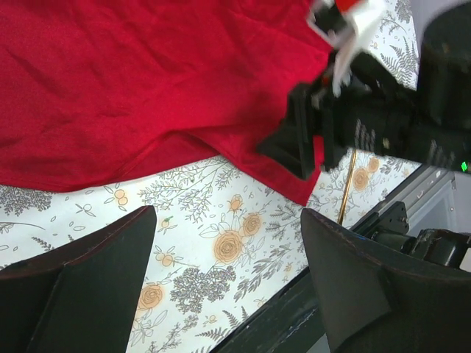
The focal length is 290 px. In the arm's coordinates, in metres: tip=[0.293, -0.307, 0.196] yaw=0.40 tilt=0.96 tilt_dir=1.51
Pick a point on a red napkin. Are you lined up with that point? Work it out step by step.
Red napkin: pixel (121, 90)
Going straight down, the gripper lands at: (139, 188)
Offset right in the image: about -0.017 m
Offset up in the image: about 0.095 m
Image right, in the arm's axes = (cos(yaw), sin(yaw)) = (cos(0.40), sin(0.40)) = (0.921, 0.389)
Image up, in the arm's axes = (-sin(yaw), cos(yaw)) = (-0.389, 0.921)
Move = offset right * image right + offset up * image up = -0.017 * (0.921, 0.389) + 0.095 * (-0.389, 0.921) = (-0.053, 0.081) m
Target = tip + move = (0.293, -0.307) + (-0.053, 0.081) = (0.240, -0.226) m
Length of the move = sqrt((-0.053)^2 + 0.081^2) = 0.097 m
Lined up (within 0.02 m)? 0.097 >= 0.02, so no
